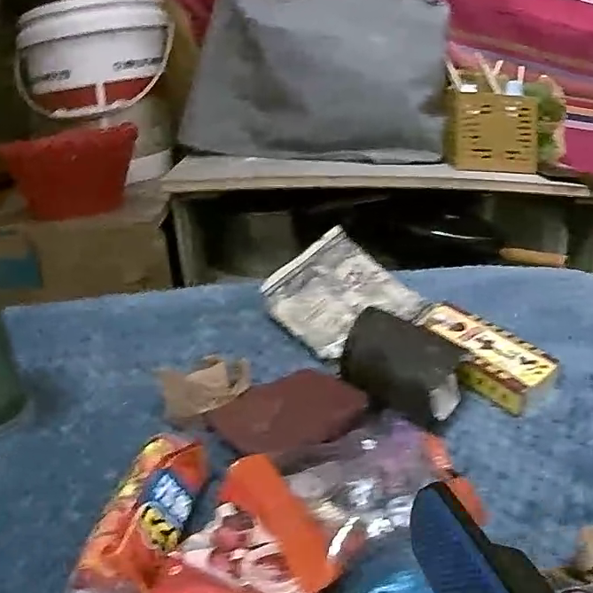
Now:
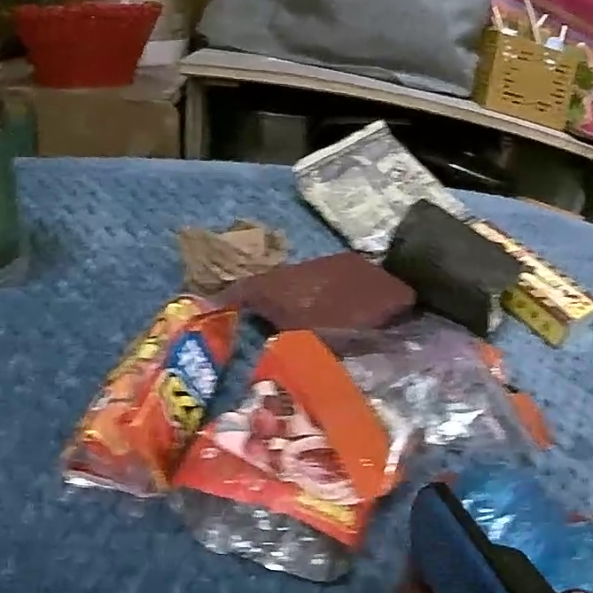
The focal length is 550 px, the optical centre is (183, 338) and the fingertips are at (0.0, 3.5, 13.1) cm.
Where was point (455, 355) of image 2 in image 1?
[400, 452]
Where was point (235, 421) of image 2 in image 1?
[199, 541]
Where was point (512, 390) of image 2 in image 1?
[456, 474]
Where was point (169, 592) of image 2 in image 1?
out of view
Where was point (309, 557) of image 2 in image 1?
out of view
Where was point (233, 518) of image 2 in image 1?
out of view
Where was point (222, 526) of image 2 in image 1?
out of view
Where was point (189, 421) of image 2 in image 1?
[167, 542]
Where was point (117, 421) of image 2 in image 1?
[103, 551]
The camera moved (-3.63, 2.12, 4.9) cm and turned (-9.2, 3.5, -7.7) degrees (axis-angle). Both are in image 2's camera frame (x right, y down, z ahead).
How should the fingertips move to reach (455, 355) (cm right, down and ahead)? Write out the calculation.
Match in image 1: (400, 452)
Lens distortion: too large to triangulate
Depth ~ 23.1 cm
Right of the camera ~ 12.5 cm
Down from the camera ~ 0.8 cm
Offset = (right, down, depth) - fingertips = (12.5, 0.8, 23.1) - (0.0, 3.5, 13.1) = (12.5, -2.7, 10.0) cm
Between the fingers? no
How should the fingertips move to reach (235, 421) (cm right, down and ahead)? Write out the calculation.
Match in image 1: (199, 541)
Lens distortion: small
Without the rotation = (199, 541) rotated by (9.2, -3.5, 7.7) degrees = (145, 444)
Parallax in x = 145 - 235 = -90 px
Pixels from centre = 145 - 183 = -38 px
Depth = (focal length * move right - pixels from centre * move ahead) / parallax = (550 * (-3.63) - (-38) * 4.9) / (-90) = (-1996.5 - (-186.2)) / (-90) = -1810.3 / (-90) = 20.1 cm
Right of the camera = (x - centre x) * depth / focal length = (235 - 183) * 20.1 / 550 = 1.9 cm
Down from the camera = (y - centre y) * depth / focal length = (421 - 338) * 20.1 / 550 = 3.0 cm
Offset = (right, down, depth) - fingertips = (1.9, 3.0, 20.1) - (0.0, 3.5, 13.1) = (1.9, -0.5, 7.0) cm
Between the fingers? no
